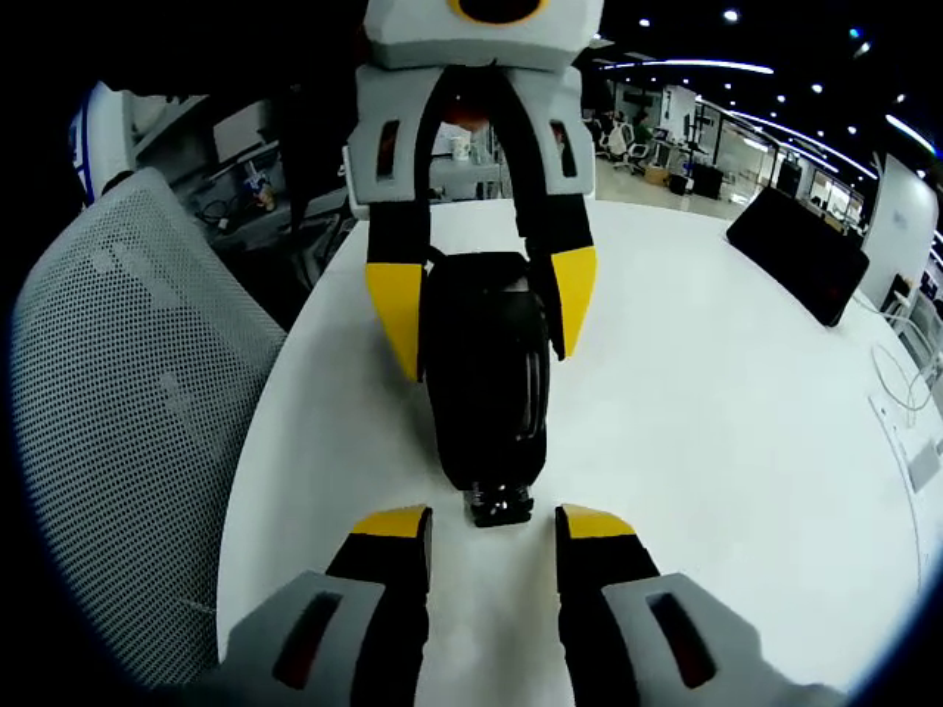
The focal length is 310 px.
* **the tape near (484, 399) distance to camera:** 10.0 centimeters
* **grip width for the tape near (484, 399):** 4.2 centimeters
